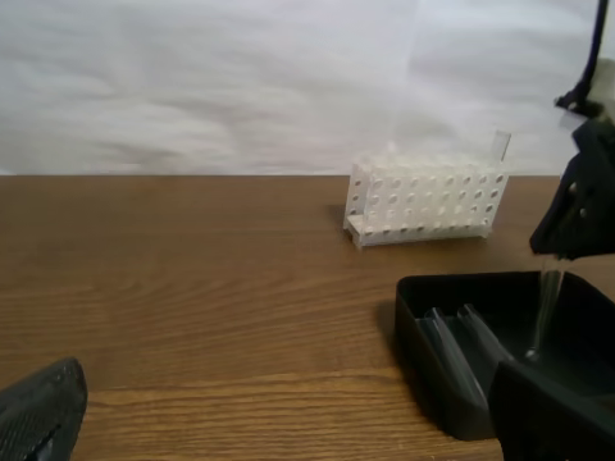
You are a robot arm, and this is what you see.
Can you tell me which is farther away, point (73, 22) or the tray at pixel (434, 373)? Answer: point (73, 22)
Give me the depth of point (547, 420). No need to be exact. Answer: 3 inches
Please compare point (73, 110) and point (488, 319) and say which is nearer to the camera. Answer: point (488, 319)
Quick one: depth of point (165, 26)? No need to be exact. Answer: 20 inches
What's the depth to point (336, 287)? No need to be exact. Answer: 16 inches
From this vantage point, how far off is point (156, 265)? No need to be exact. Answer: 16 inches
